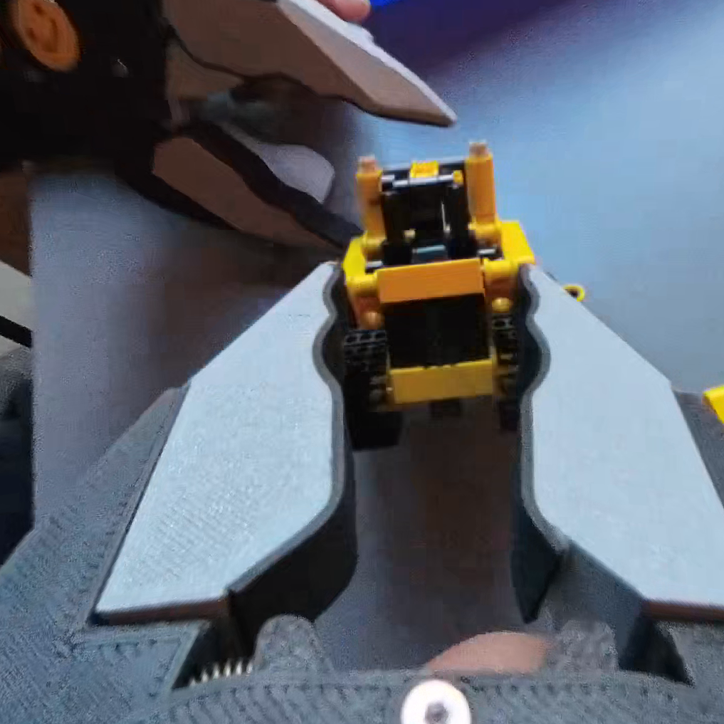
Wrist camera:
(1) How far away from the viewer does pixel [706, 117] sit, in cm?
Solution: 20.5
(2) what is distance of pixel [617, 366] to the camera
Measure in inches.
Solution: 3.7
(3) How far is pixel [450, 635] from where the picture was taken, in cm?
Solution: 17.3
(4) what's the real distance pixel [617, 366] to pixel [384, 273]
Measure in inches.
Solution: 2.3
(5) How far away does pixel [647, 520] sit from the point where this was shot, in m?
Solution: 0.069
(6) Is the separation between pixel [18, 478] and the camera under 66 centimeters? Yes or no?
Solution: yes
